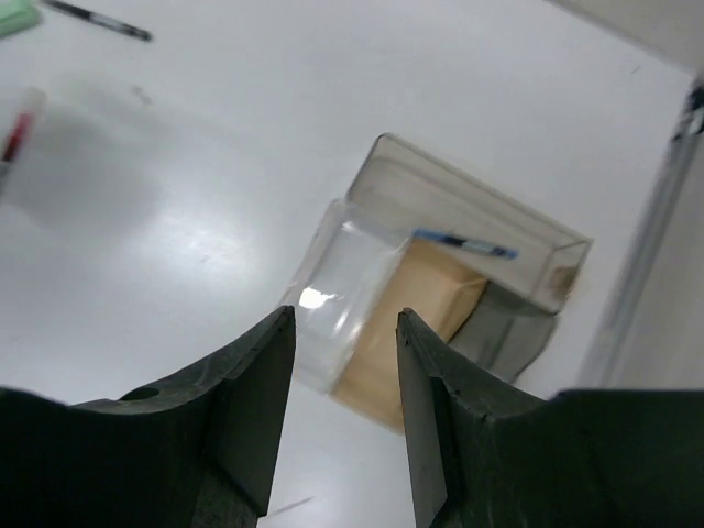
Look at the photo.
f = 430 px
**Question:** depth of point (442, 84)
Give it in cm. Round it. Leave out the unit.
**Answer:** 48

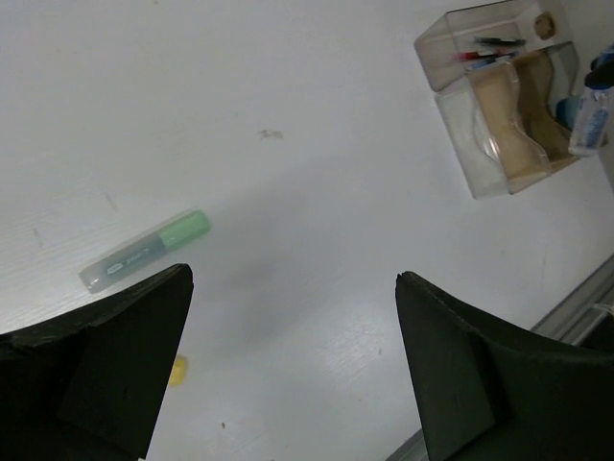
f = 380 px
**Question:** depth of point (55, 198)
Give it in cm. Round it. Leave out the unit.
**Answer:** 32

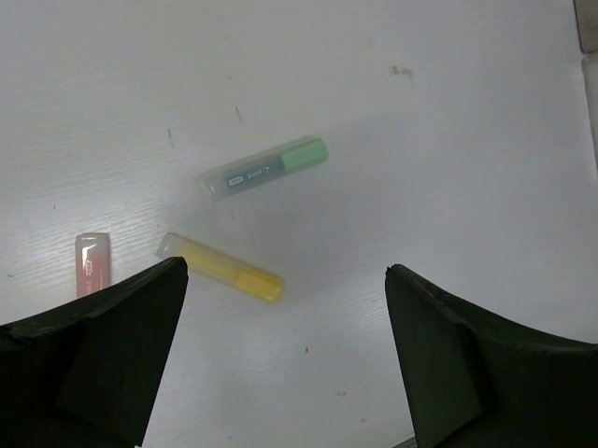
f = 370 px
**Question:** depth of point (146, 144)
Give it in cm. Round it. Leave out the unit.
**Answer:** 32

